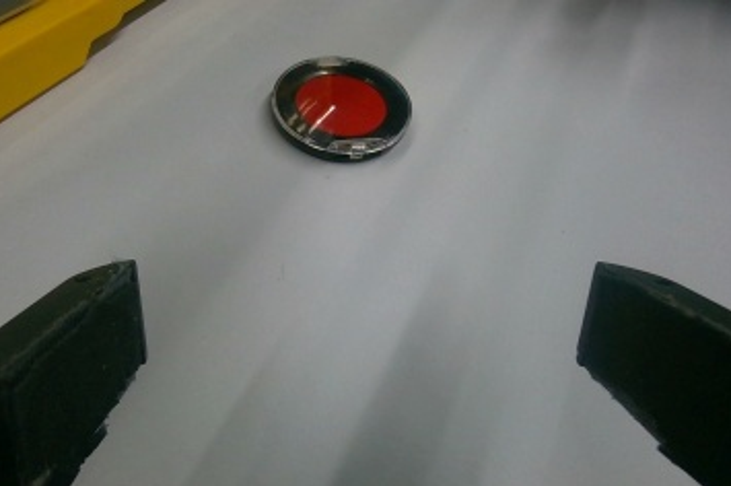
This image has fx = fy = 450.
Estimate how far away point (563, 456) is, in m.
0.135
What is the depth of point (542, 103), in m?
0.227
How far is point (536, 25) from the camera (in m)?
0.268
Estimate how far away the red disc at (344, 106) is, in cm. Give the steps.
Physical size ≈ 4.0 cm
Edges: (297, 106), (386, 106)
Apparent size = 386 - 297 = 89 px
Distance = focal length × physical size / apparent size = 450 × 4.0 / 89 = 20.2 cm
